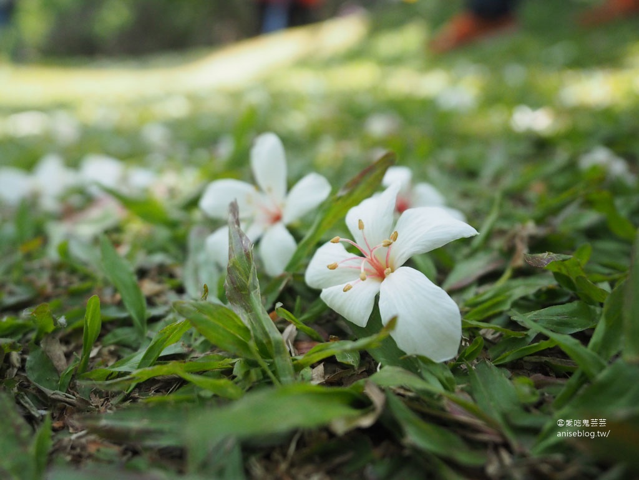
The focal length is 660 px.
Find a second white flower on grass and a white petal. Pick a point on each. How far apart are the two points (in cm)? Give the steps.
Second white flower on grass: at (391, 275), depth ≈ 16.4 cm
White petal: at (420, 315), depth ≈ 15.2 cm
Gap in the image plane ≈ 1.0 cm
Depth gap = 16.4 - 15.2 = 1.2 cm
Total distance = sqrt(gap in the image plane^2 + depth gap^2) = sqrt(1.0^2 + 1.2^2) = 1.6 cm
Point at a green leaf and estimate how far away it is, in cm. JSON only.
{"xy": [253, 299], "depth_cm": 17.0}
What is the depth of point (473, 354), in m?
0.167
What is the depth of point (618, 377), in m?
0.143
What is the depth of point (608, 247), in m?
0.218
